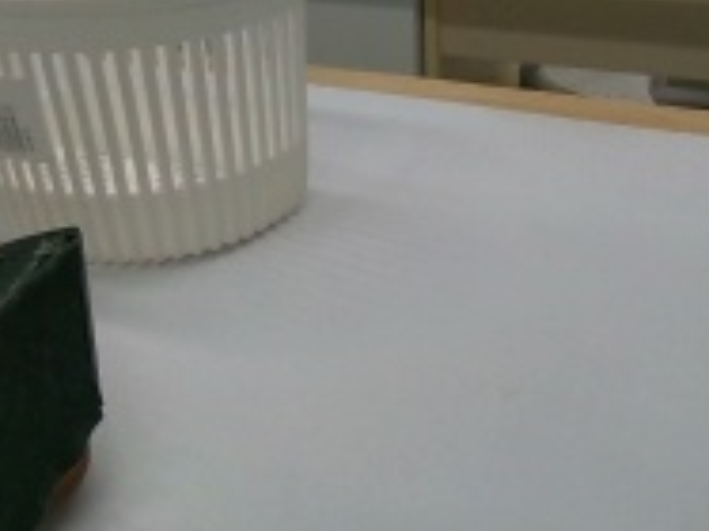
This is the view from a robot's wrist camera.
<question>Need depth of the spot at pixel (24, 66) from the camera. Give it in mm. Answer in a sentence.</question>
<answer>Measured from the camera, the spot at pixel (24, 66) is 262 millimetres away.</answer>
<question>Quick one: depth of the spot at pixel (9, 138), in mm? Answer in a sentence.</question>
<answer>The distance between the lens and the spot at pixel (9, 138) is 283 millimetres.</answer>
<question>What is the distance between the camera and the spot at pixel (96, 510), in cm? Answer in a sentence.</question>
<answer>Looking through the camera, the spot at pixel (96, 510) is about 20.4 centimetres away.</answer>
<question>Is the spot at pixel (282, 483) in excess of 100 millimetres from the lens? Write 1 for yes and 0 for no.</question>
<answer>1</answer>
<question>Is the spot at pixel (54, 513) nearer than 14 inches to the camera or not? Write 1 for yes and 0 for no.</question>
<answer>1</answer>
